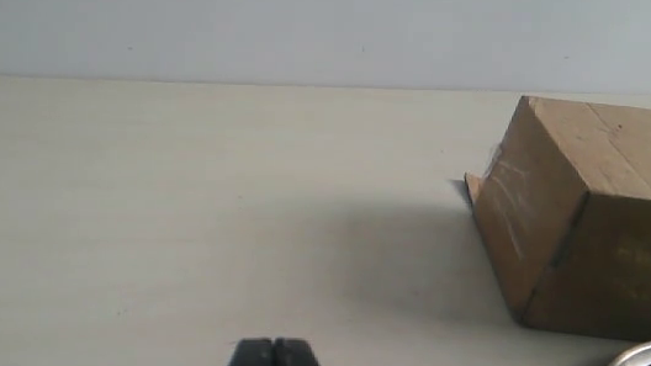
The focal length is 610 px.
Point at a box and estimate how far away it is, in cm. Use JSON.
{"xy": [572, 196], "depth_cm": 35.6}
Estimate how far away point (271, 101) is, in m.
0.657
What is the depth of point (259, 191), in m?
0.508
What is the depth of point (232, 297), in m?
0.398
